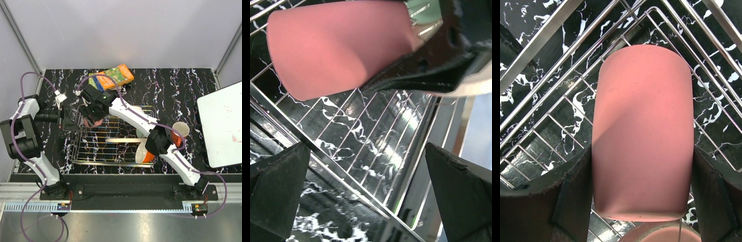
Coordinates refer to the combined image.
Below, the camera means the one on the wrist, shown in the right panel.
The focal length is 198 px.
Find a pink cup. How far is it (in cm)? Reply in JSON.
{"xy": [642, 126], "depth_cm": 10.7}
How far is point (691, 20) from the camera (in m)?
0.202
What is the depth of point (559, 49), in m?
0.222
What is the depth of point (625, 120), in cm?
10.9
